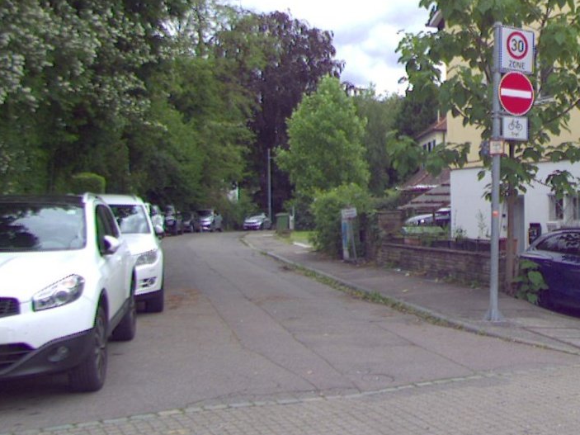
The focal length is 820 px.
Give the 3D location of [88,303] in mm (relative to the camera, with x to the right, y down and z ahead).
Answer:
(-1519, 640, 6780)

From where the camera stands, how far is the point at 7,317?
6.37 meters

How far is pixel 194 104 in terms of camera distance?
191 feet

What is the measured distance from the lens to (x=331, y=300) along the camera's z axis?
13.5m

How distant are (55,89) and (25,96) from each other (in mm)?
1743

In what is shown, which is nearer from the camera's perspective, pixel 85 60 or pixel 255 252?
pixel 85 60

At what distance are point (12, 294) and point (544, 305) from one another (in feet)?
27.8

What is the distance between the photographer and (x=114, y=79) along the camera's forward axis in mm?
14830

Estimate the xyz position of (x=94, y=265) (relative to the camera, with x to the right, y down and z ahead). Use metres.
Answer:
(-1.57, 0.38, 7.18)

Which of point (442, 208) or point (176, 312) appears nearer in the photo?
point (176, 312)

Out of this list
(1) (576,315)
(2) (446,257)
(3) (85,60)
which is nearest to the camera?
(1) (576,315)

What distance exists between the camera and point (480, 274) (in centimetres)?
1442

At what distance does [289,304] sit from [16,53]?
5545 millimetres

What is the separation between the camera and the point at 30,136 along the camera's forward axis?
46.7 feet

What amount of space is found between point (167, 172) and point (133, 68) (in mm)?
32214

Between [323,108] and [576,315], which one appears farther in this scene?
[323,108]

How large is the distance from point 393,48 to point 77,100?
18.1 feet

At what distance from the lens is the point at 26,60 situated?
1368cm

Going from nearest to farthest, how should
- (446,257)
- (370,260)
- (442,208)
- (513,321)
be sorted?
(513,321) < (446,257) < (370,260) < (442,208)

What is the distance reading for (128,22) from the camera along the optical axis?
14478 millimetres

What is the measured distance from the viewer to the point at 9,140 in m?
13.1

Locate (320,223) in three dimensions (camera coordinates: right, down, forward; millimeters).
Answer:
(943, 169, 23746)

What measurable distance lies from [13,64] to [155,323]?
380 centimetres
